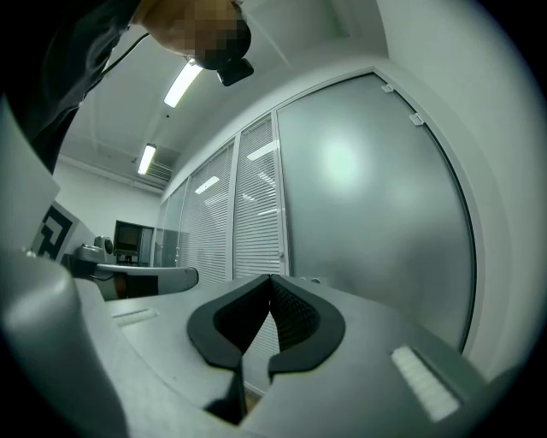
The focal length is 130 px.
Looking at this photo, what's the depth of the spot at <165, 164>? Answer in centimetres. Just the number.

225.3

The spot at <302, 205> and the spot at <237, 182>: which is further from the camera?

spot at <237, 182>

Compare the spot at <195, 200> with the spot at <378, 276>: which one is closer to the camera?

spot at <378, 276>

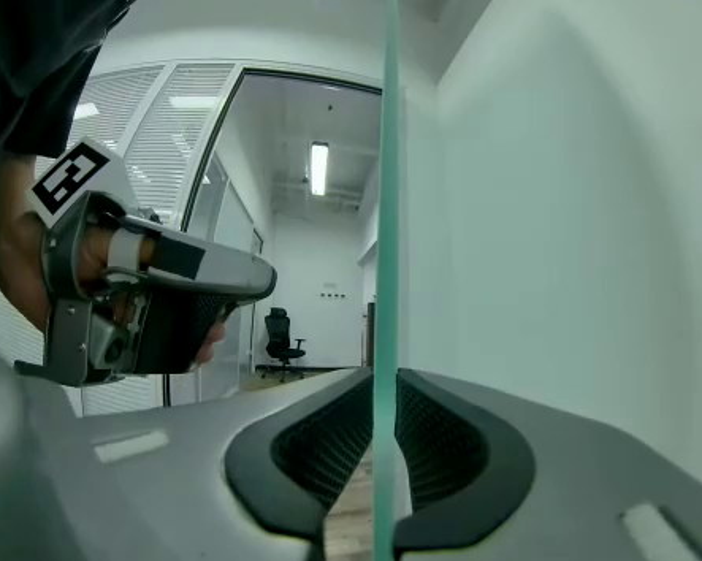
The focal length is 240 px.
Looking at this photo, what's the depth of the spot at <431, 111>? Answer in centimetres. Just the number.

88.6

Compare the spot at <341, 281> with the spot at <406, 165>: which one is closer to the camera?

spot at <406, 165>

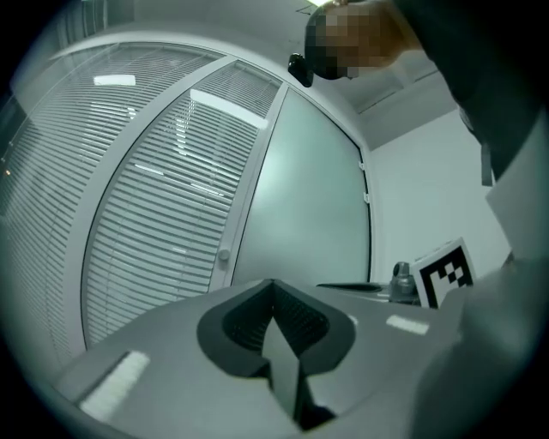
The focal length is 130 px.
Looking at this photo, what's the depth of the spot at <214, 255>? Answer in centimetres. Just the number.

31.1

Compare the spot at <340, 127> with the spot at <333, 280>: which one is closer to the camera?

spot at <333, 280>

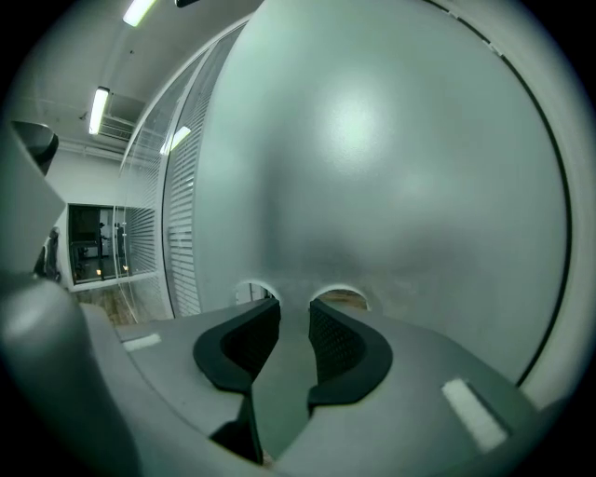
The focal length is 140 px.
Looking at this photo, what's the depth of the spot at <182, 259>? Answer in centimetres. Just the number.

32.5

